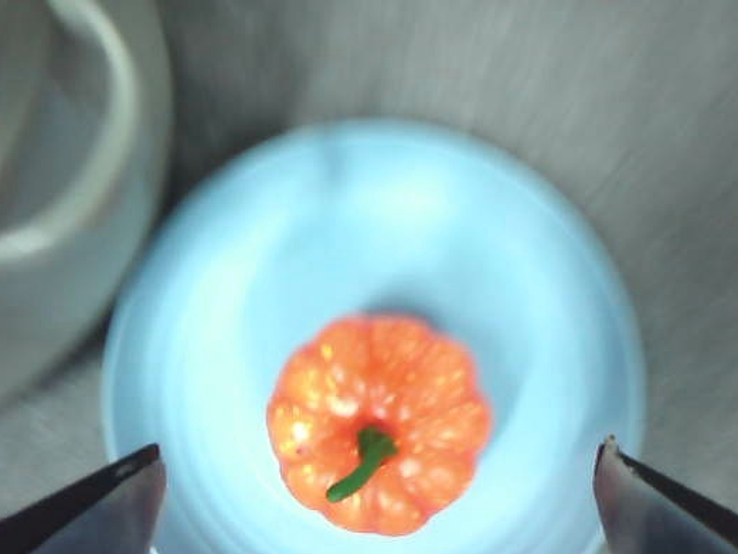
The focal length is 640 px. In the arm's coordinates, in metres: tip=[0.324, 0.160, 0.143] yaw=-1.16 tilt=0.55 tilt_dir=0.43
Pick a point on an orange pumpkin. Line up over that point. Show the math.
Orange pumpkin: at (380, 422)
Spot straight below the gripper: (380, 459)
Offset right in the picture ≈ 0.001 m
Offset up in the picture ≈ 0.012 m
Picture right, in the arm's axes = (cos(yaw), sin(yaw)) = (cos(-1.16), sin(-1.16)) = (0.399, -0.917)
Picture up, in the arm's axes = (-sin(yaw), cos(yaw)) = (0.917, 0.399)
Move = offset right × picture right + offset up × picture up = 0.001 × (0.399, -0.917) + 0.012 × (0.917, 0.399) = (0.011, 0.004) m
New position = tip + move = (0.324, 0.160) + (0.011, 0.004) = (0.335, 0.164) m
Length of the move = √(0.011² + 0.004²) = 0.012 m
Already lined up (within 0.02 m)? 0.012 < 0.02, so yes
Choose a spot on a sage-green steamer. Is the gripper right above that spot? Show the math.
Sage-green steamer: at (3, 169)
Spot straight below the gripper: (380, 459)
Offset right in the picture ≈ -0.093 m
Offset up in the picture ≈ 0.070 m
Picture right, in the arm's axes = (cos(yaw), sin(yaw)) = (cos(-1.16), sin(-1.16)) = (0.399, -0.917)
Picture up, in the arm's axes = (-sin(yaw), cos(yaw)) = (0.917, 0.399)
Move = offset right × picture right + offset up × picture up = -0.093 × (0.399, -0.917) + 0.070 × (0.917, 0.399) = (0.027, 0.113) m
New position = tip + move = (0.324, 0.160) + (0.027, 0.113) = (0.351, 0.273) m
Length of the move = √(0.027² + 0.113²) = 0.116 m
Lined up (within 0.02 m)? 0.116 ≥ 0.02, so no
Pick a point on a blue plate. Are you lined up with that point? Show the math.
Blue plate: at (241, 254)
Spot straight below the gripper: (380, 459)
Offset right in the picture ≈ -0.058 m
Offset up in the picture ≈ 0.082 m
Picture right, in the arm's axes = (cos(yaw), sin(yaw)) = (cos(-1.16), sin(-1.16)) = (0.399, -0.917)
Picture up, in the arm's axes = (-sin(yaw), cos(yaw)) = (0.917, 0.399)
Move = offset right × picture right + offset up × picture up = -0.058 × (0.399, -0.917) + 0.082 × (0.917, 0.399) = (0.052, 0.086) m
New position = tip + move = (0.324, 0.160) + (0.052, 0.086) = (0.376, 0.246) m
Length of the move = √(0.052² + 0.086²) = 0.100 m
Lined up (within 0.02 m)? 0.100 ≥ 0.02, so no
